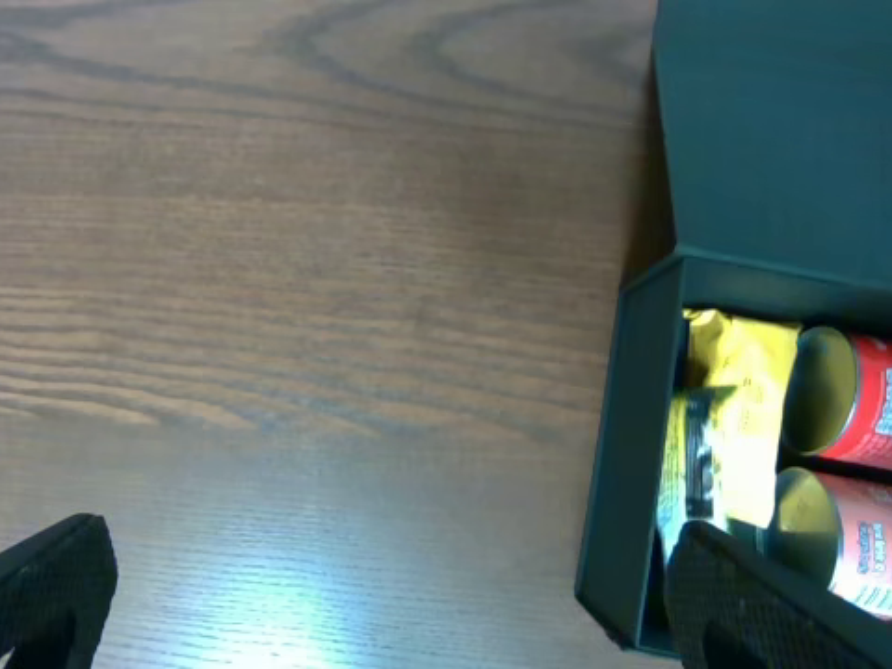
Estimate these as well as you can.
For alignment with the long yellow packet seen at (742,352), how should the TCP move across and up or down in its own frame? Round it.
Right 19 centimeters, down 8 centimeters
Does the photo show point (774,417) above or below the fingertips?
Above
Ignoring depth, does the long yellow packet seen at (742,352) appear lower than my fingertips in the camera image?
No
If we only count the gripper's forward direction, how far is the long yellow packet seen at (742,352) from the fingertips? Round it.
22 centimeters
